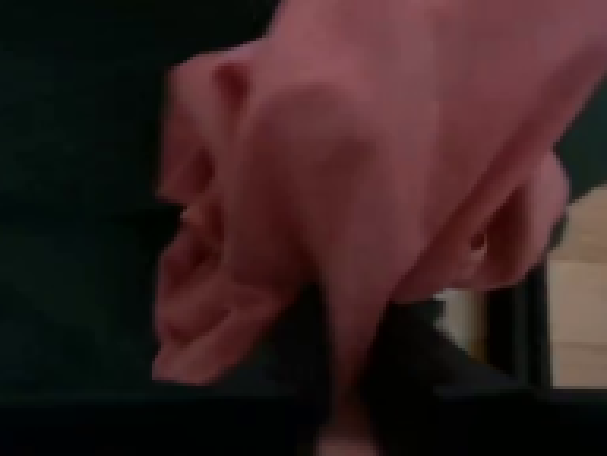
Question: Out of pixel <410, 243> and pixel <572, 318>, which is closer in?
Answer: Pixel <410, 243> is closer to the camera.

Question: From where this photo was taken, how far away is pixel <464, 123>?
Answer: Depth: 3.4 in.

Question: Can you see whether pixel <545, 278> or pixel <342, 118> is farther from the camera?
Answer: pixel <545, 278>

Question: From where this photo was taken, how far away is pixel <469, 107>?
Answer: Maybe 3.4 in.

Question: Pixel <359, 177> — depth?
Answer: That's 3.1 in.

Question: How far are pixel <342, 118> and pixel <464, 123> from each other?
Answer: Straight line: 1.2 in.

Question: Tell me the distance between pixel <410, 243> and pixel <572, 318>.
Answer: Best guess: 7.8 in.

